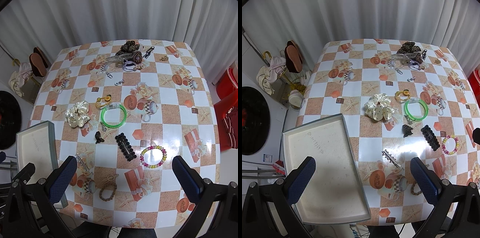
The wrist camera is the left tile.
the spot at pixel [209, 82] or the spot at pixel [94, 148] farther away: the spot at pixel [209, 82]
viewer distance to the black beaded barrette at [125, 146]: 300mm
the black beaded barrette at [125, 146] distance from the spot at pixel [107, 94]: 184mm
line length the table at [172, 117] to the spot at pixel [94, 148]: 253mm
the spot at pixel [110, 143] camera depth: 315mm
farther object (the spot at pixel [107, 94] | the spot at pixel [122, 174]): the spot at pixel [107, 94]
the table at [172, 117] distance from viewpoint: 318mm
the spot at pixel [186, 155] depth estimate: 274mm
